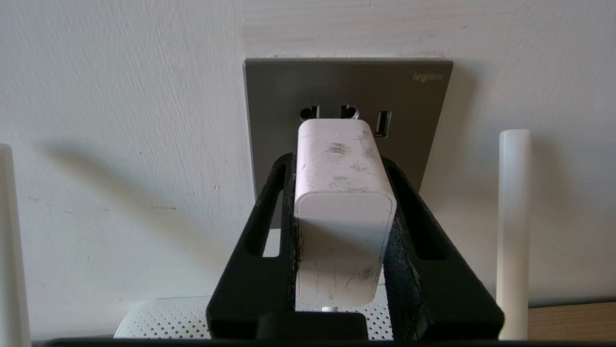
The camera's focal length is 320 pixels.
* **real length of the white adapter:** 7.0 centimetres
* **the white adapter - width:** 2.9 centimetres
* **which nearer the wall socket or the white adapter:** The white adapter
